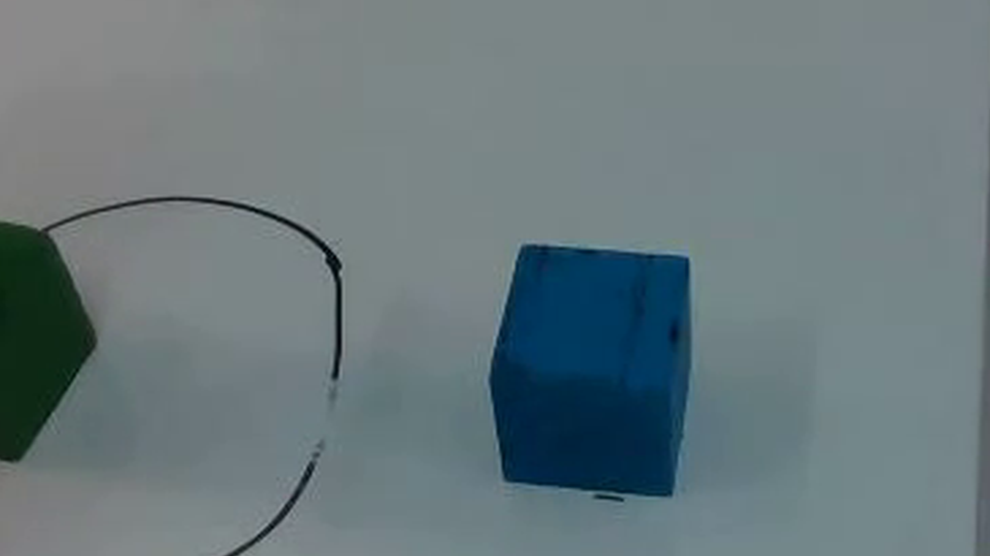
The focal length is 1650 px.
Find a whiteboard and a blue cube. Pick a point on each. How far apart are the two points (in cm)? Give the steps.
Whiteboard: at (457, 90), depth ≈ 59.2 cm
Blue cube: at (589, 362), depth ≈ 43.7 cm
Difference across the image ≈ 11.4 cm
Depth difference = 59.2 - 43.7 = 15.5 cm
Distance = sqrt(difference across the image^2 + depth difference^2) = sqrt(11.4^2 + 15.5^2) = 19.2 cm
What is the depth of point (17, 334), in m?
0.472
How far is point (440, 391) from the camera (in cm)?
50.0
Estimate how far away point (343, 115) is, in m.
0.586
